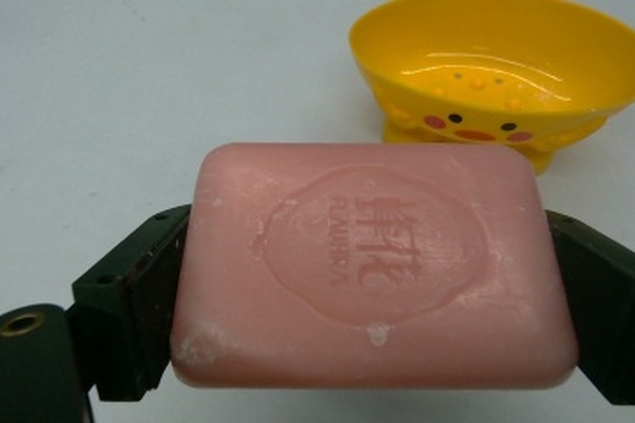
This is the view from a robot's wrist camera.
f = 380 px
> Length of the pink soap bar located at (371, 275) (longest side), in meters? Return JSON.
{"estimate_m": 0.072}
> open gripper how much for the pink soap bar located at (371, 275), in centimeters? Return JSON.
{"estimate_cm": 4.9}
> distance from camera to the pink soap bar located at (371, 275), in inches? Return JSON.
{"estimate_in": 2.8}
